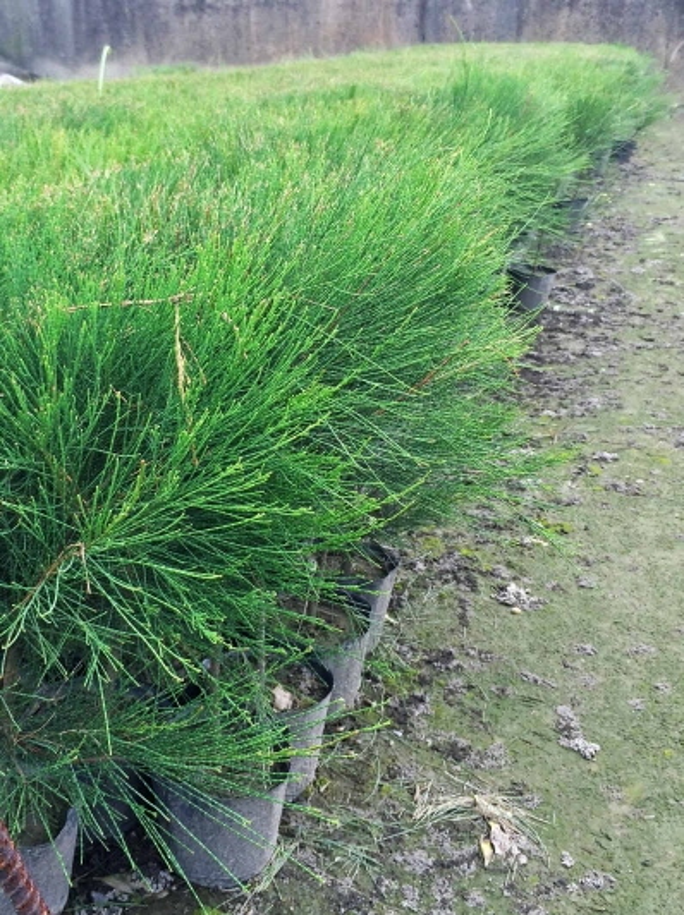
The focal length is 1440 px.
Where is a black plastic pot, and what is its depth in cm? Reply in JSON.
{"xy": [308, 737], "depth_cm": 150.5}
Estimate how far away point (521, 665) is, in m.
1.843
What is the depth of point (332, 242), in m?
1.559
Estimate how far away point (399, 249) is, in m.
1.580
